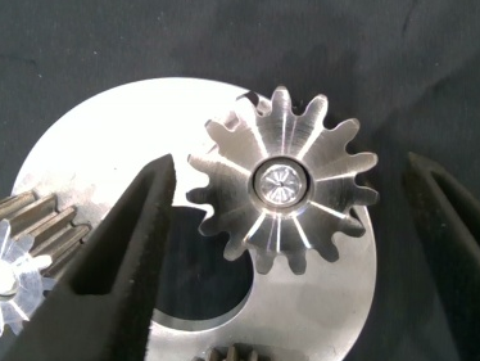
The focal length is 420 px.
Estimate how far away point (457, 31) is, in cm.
13.0
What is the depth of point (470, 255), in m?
0.086
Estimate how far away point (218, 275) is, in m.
0.159
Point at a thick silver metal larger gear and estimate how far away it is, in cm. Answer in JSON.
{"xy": [284, 192], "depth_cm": 11.4}
